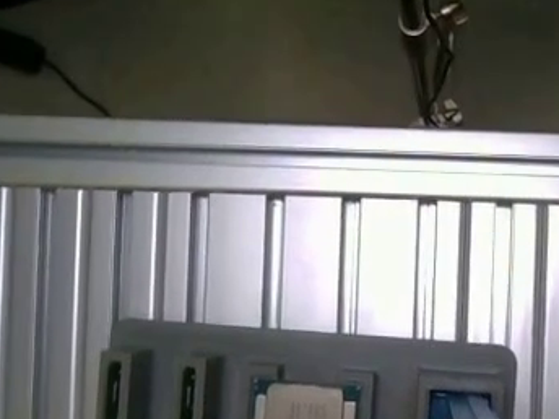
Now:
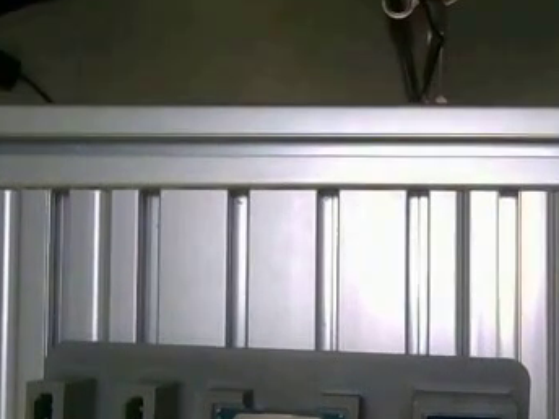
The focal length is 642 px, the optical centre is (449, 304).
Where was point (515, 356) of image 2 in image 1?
[505, 343]
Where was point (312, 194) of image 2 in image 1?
[338, 200]
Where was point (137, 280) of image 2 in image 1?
[188, 268]
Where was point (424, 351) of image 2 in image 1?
[429, 336]
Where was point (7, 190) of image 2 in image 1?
[80, 190]
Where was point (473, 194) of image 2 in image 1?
[475, 204]
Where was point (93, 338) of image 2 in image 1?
[149, 317]
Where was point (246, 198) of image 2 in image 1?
[281, 202]
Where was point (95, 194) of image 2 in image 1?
[154, 195]
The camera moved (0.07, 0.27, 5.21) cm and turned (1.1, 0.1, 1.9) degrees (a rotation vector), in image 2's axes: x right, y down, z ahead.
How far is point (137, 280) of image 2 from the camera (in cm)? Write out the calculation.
Same point in image 1: (188, 268)
Lens distortion: small
Corrected for the turn = (188, 268) rotated by (-1.1, -0.1, -1.9) degrees = (186, 289)
Disparity in x = 186 - 137 = 49 px
Pixels from centre = 186 - 449 = -263 px
Depth = (focal length * move right - pixels from centre * move ahead) / disparity = (642 * 0.07 - (-263) * 5.21) / 49 = (44.94 - (-1370.23)) / 49 = 1415.17 / 49 = 28.9 cm
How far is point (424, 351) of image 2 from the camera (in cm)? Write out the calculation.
Same point in image 1: (429, 336)
Lens distortion: small
Corrected for the turn = (429, 336) rotated by (-1.1, -0.1, -1.9) degrees = (429, 349)
Disparity in x = 429 - 424 = 5 px, too small to triangulate
Depth: about 27.8 cm
